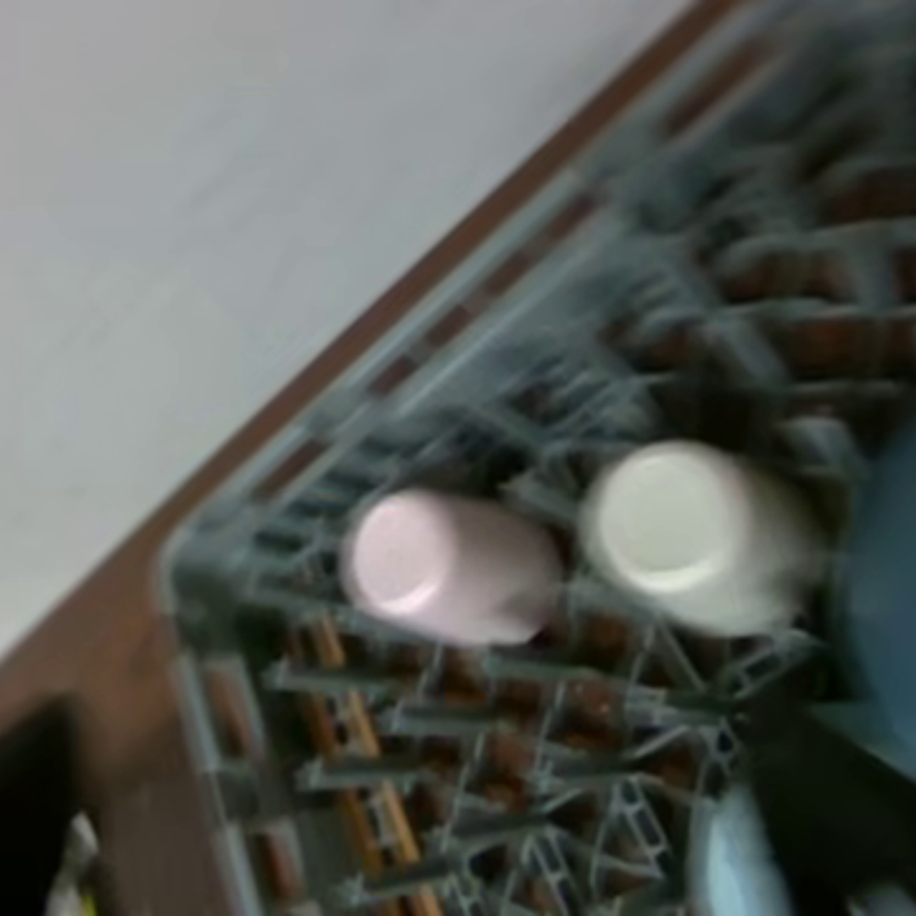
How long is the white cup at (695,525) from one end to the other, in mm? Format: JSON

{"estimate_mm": 90}

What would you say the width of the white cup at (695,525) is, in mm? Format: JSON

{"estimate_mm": 60}

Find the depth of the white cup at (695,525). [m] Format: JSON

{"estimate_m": 0.286}

